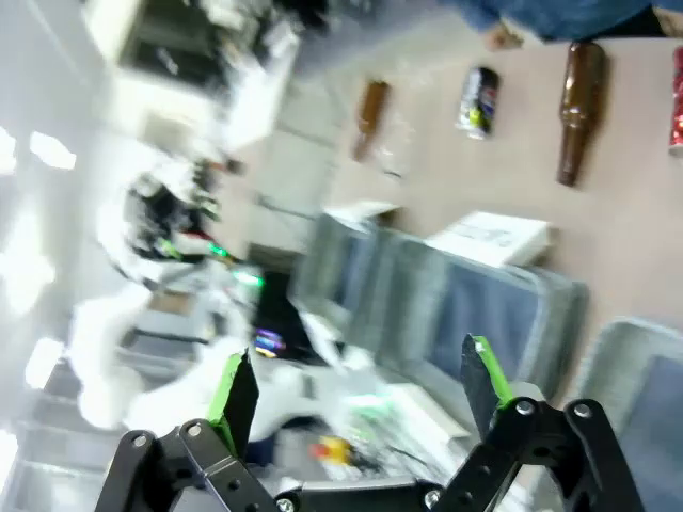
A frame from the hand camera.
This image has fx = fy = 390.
Question: From this vantage point, how far off is the spot at x=426, y=46? I need it in inches.
Answer: 82.5

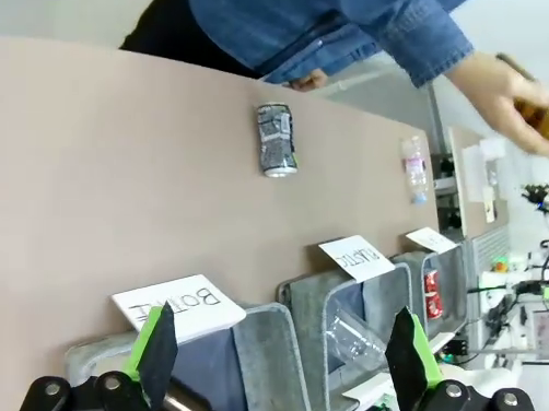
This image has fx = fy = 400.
Question: From this vantage point, how far off is the spot at x=79, y=35? I need it in inches.
Answer: 48.1

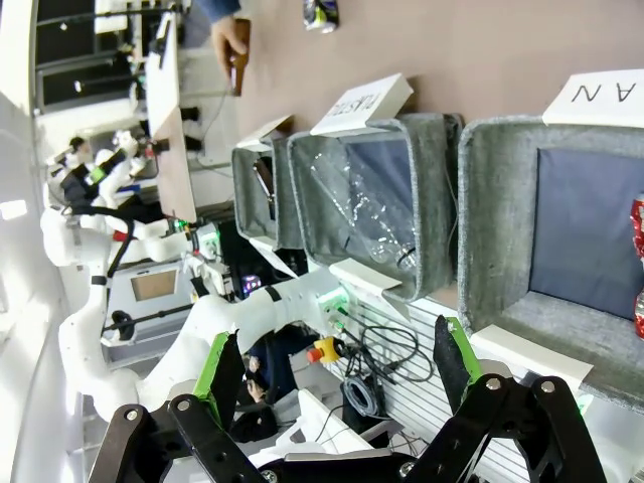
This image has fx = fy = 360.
Question: From this vantage point, how far off is the spot at x=436, y=392? I need it in inches.
Answer: 30.4

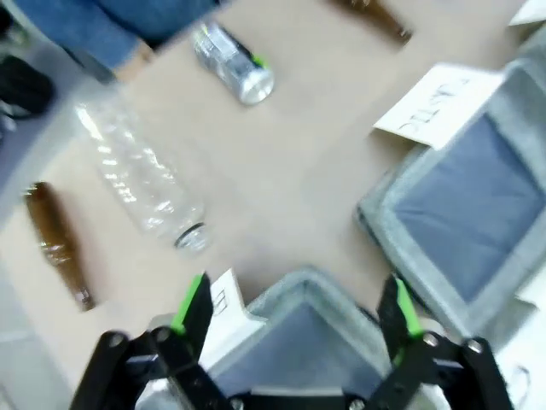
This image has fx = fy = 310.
Question: From this vantage point, how far off is the spot at x=336, y=234? I need it in inches.
Answer: 13.8

